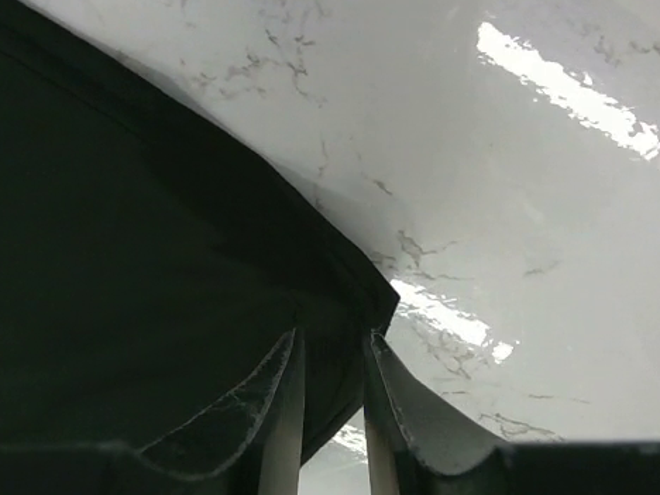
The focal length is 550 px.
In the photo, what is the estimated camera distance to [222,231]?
179 mm

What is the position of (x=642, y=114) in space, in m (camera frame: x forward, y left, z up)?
(0.148, -0.085, 0.036)

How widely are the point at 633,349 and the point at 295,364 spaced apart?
0.387 feet

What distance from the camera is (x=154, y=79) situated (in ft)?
0.536

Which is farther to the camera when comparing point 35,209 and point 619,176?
point 35,209

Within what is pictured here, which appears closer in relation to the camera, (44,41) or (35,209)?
(44,41)

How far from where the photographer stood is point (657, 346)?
0.176 m

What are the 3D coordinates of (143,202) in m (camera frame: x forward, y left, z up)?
(0.178, 0.060, 0.014)

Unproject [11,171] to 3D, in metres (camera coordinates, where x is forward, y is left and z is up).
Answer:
(0.179, 0.103, 0.025)

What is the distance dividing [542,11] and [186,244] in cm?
12.4

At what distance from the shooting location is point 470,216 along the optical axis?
0.547 feet

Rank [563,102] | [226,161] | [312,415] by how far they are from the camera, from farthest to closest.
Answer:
[312,415] → [226,161] → [563,102]

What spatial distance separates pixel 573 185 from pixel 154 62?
4.97 inches

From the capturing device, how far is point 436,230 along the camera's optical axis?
17.0cm

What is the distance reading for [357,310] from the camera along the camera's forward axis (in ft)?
0.602

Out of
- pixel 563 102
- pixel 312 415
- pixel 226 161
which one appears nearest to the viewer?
pixel 563 102

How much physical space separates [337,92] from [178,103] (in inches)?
1.88

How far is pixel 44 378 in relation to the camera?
8.27 inches

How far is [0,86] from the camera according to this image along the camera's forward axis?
0.555 feet

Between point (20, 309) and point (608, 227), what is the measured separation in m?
0.201

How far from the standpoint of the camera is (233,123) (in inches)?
6.51

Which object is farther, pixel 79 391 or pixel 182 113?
pixel 79 391

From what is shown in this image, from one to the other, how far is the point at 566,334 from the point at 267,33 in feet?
0.433
